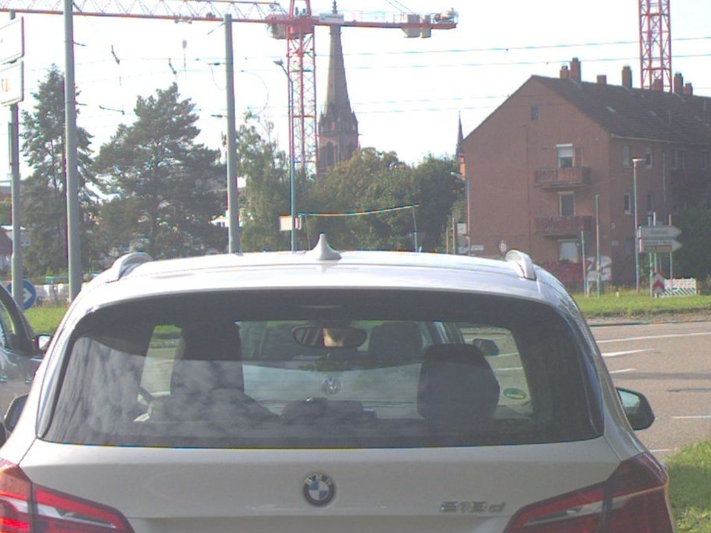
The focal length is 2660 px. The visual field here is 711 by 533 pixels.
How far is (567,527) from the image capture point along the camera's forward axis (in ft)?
19.2

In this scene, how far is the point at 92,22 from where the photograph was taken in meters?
70.9

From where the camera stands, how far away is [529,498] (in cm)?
586

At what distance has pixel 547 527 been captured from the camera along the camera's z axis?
588 centimetres

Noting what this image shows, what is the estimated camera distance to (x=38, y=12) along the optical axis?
3871 cm
